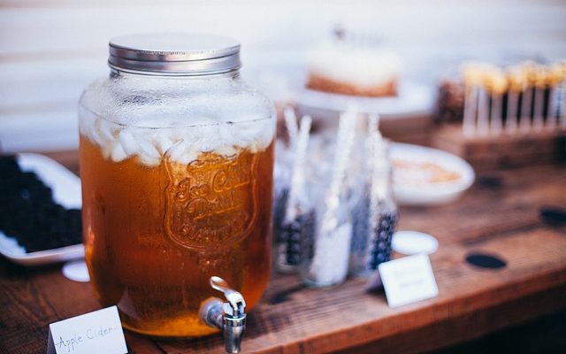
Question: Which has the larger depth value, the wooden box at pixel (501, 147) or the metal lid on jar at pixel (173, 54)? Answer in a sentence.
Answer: In terms of distance to the camera, between the wooden box at pixel (501, 147) and the metal lid on jar at pixel (173, 54) the larger belongs to the wooden box.

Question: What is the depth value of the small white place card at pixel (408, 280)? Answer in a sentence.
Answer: The small white place card at pixel (408, 280) has a depth from the camera of 1.11 metres.

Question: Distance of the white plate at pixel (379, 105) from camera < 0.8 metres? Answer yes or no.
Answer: no

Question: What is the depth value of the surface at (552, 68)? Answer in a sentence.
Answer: From where the picture was taken, the surface at (552, 68) is about 1.73 metres away.

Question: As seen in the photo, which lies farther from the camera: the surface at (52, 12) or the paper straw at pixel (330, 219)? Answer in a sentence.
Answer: Checking the surface at (52, 12) against the paper straw at pixel (330, 219), the farther from the camera turns out to be the surface at (52, 12).

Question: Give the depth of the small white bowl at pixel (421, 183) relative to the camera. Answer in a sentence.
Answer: In this image, the depth of the small white bowl at pixel (421, 183) is roughly 1.41 metres.

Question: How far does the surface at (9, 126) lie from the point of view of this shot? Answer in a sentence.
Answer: Seen from the camera, the surface at (9, 126) lies at a depth of 1.51 metres.

